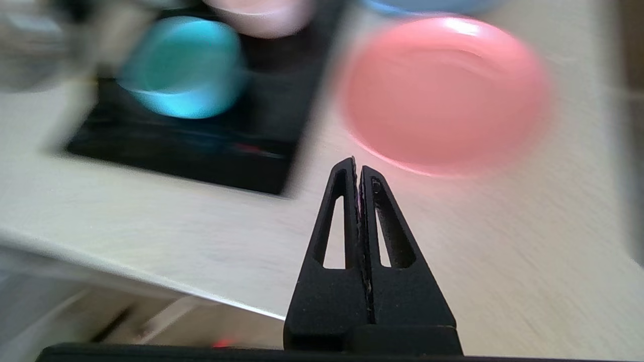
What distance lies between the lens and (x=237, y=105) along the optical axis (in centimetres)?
39.8

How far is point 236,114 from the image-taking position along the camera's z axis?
0.392m

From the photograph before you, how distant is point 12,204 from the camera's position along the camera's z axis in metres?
0.389

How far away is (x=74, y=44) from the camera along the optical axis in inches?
19.64

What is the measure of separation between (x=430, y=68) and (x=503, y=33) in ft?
0.270

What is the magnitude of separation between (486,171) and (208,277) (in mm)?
287

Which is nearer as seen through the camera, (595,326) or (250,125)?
(595,326)

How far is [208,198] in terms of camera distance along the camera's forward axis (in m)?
0.351

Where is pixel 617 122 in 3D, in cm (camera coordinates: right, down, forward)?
(28.4, -6.2, 31.4)

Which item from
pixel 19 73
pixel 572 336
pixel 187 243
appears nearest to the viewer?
pixel 572 336

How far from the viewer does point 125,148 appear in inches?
15.56

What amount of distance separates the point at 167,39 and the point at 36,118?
220 millimetres

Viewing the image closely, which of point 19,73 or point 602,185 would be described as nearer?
point 602,185

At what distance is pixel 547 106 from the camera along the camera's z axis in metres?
0.332

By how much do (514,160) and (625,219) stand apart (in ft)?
0.318

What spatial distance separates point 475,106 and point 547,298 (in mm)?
195

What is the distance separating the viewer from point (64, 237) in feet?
1.178

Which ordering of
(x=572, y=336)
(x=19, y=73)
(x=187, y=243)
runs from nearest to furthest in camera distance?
1. (x=572, y=336)
2. (x=187, y=243)
3. (x=19, y=73)

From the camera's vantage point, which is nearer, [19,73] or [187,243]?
[187,243]

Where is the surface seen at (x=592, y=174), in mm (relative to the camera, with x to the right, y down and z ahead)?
(245, -12, 295)

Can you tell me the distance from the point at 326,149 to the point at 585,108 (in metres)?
0.264

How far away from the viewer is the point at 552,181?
298mm

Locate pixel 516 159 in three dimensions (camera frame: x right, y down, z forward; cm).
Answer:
(18.6, -2.6, 31.3)
